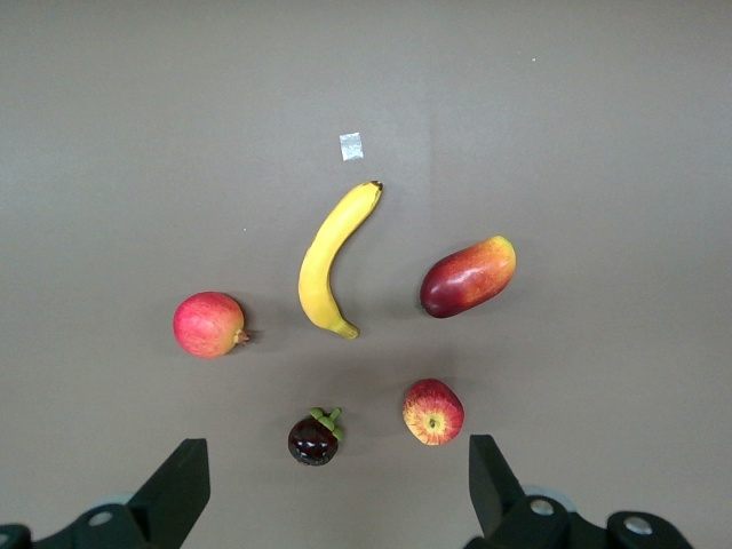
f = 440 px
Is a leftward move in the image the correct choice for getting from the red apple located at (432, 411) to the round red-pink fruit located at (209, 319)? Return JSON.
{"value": "yes"}
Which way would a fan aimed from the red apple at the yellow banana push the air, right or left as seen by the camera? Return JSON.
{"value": "left"}
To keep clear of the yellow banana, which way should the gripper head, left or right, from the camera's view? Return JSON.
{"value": "right"}
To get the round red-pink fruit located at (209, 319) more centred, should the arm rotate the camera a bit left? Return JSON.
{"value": "yes"}
